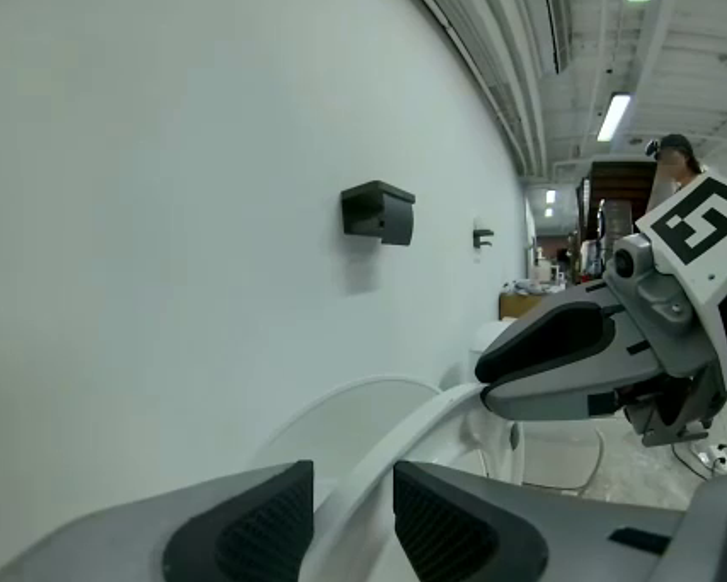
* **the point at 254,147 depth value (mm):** 420
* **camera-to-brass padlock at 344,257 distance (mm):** not found
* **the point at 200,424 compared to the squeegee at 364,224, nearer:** squeegee not visible
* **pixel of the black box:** 378,211
